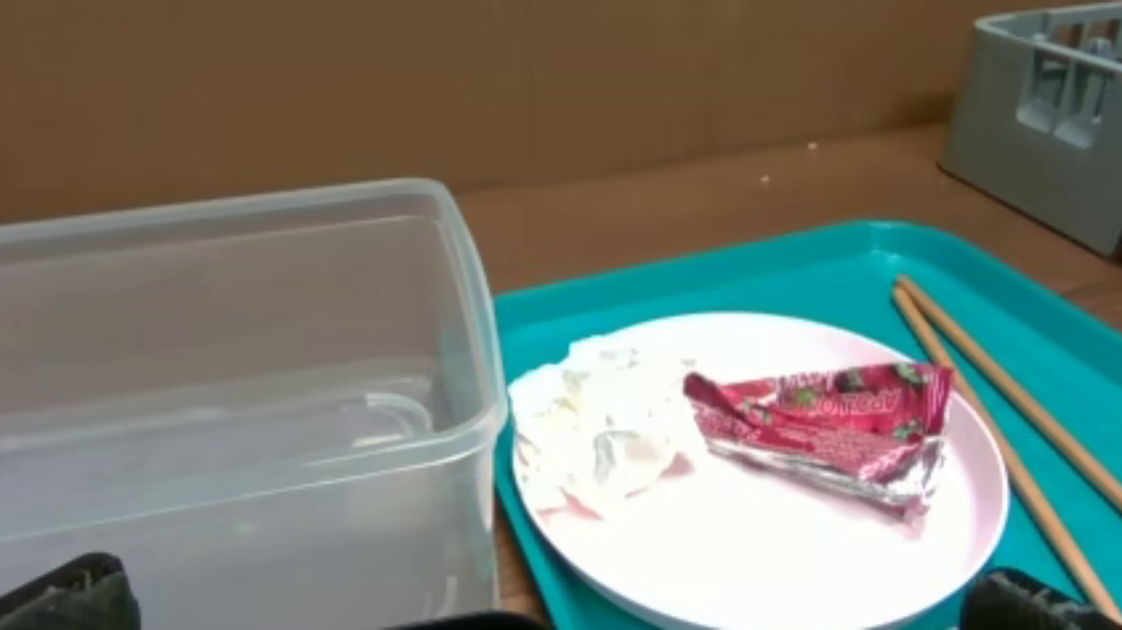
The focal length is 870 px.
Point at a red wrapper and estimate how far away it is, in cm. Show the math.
Location: (844, 429)
Opposite edges: (697, 418), (941, 440)
Size in pixels = √((941 - 697)² + (440 - 418)²) = 245 px
Physical size ≈ 9.0 cm
Distance = focal length · physical size / size in pixels = 870 · 9.0 / 245 = 32.0 cm
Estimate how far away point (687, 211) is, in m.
0.578
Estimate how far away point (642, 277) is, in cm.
47.0
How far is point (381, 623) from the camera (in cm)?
26.0
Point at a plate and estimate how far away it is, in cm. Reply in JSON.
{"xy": [748, 559], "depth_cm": 30.8}
